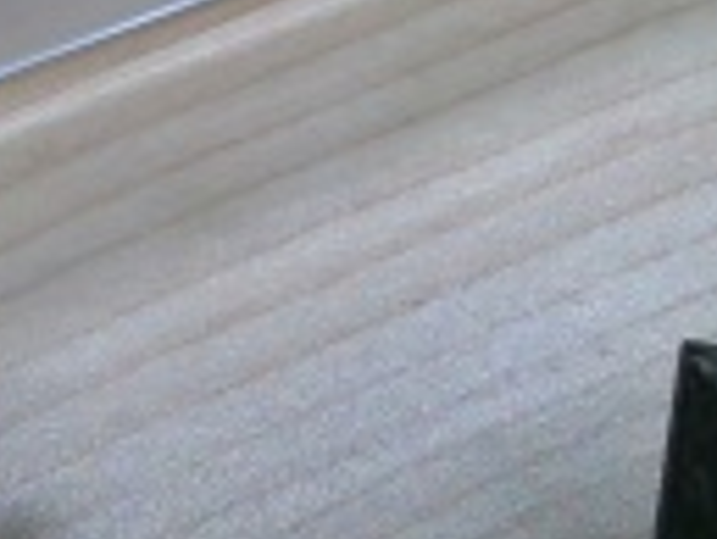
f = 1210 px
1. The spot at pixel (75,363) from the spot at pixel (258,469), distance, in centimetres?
2.8 cm.
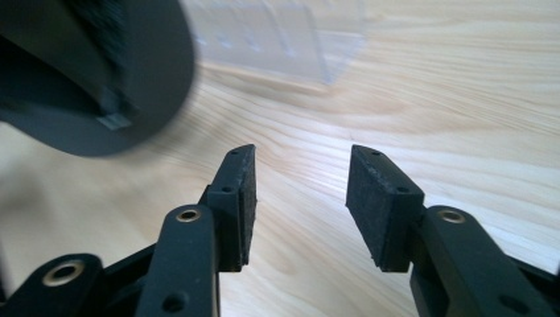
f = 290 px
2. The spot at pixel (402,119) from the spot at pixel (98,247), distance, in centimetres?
24.3 cm.
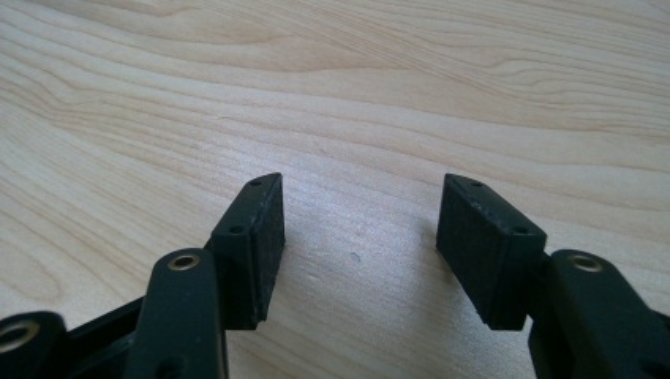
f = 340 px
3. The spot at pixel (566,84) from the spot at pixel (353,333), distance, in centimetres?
13.6 cm.
